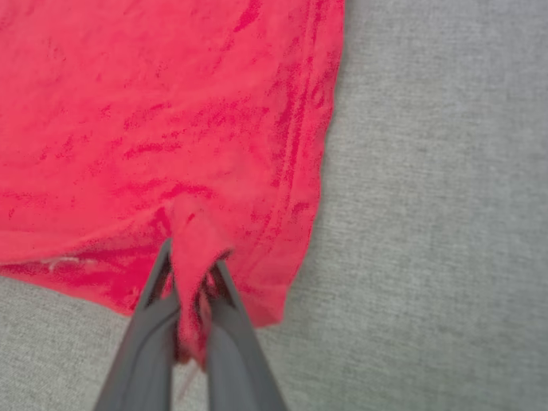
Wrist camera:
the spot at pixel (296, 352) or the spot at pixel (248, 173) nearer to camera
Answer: The spot at pixel (296, 352).
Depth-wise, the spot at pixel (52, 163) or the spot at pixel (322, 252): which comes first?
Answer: The spot at pixel (322, 252).
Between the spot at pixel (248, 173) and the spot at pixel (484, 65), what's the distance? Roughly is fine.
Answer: Approx. 0.11 metres.
